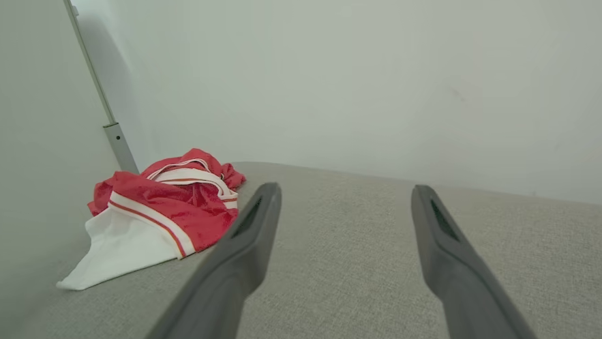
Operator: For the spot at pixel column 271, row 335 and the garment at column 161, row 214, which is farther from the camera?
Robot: the garment at column 161, row 214
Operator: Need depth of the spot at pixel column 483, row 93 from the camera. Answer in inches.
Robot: 20.0 inches
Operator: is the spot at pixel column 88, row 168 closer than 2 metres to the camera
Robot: yes
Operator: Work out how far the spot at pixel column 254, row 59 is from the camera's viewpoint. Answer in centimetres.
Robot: 79.2 centimetres
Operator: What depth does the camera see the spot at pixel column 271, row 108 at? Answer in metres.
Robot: 0.821 metres
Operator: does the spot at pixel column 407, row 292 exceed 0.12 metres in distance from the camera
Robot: yes
